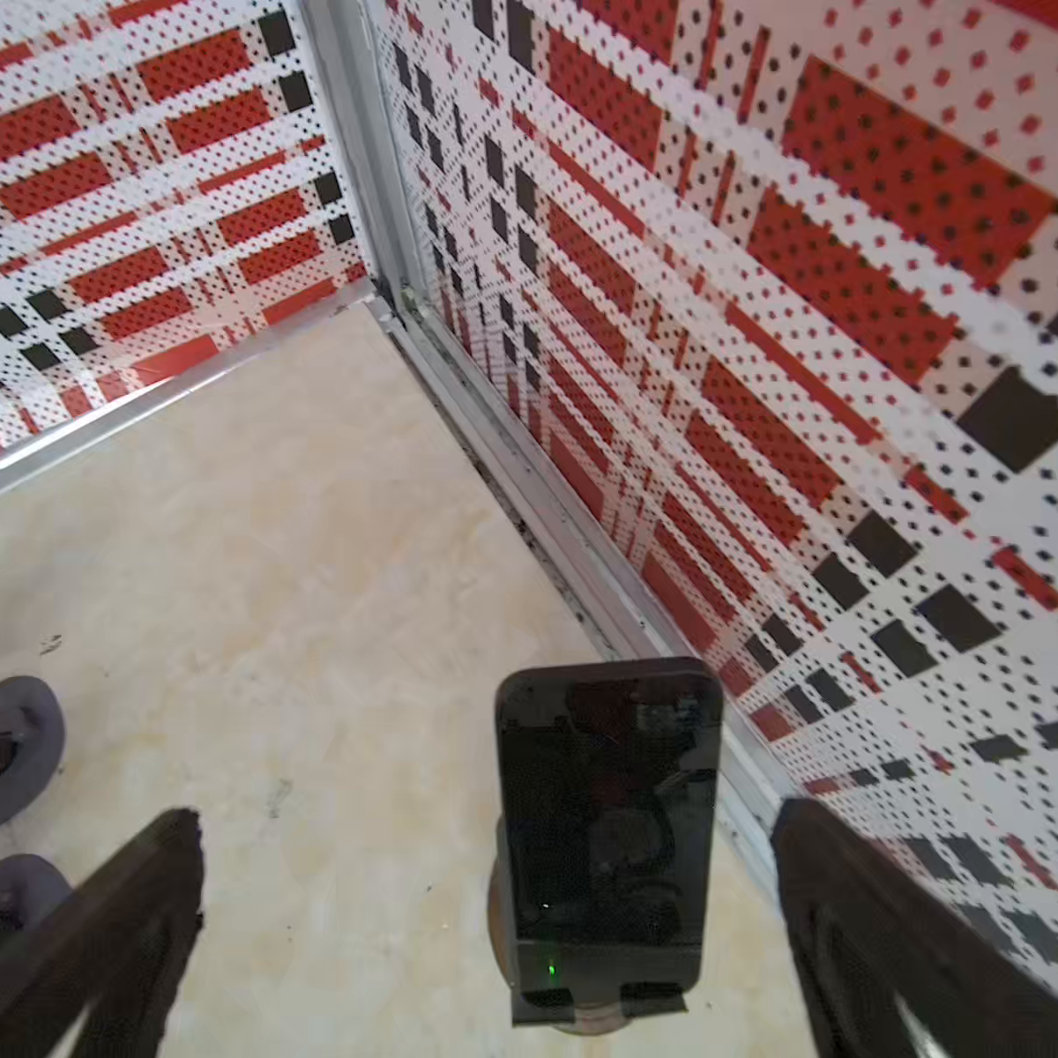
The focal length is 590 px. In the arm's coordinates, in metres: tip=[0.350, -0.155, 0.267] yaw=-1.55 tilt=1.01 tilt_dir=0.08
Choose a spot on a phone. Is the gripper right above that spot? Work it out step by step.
Phone: pixel (603, 733)
Going straight down, the gripper lands at: (518, 877)
Error right in the picture ≈ 0.030 m
Error up in the picture ≈ 0.035 m
Picture right, in the arm's axes = (cos(yaw), sin(yaw)) = (cos(-1.55), sin(-1.55)) = (0.021, -1.000)
Picture up, in the arm's axes = (-sin(yaw), cos(yaw)) = (1.000, 0.021)
Move = error right · picture right + error up · picture up = 0.030 · (0.021, -1.000) + 0.035 · (1.000, 0.021) = (0.036, -0.029) m
New position = tip + move = (0.350, -0.155) + (0.036, -0.029) = (0.386, -0.184) m
Distance to move = √(0.036² + (-0.029)²) = 0.046 m
Lined up (within 0.02 m)? 0.046 ≥ 0.02, so no
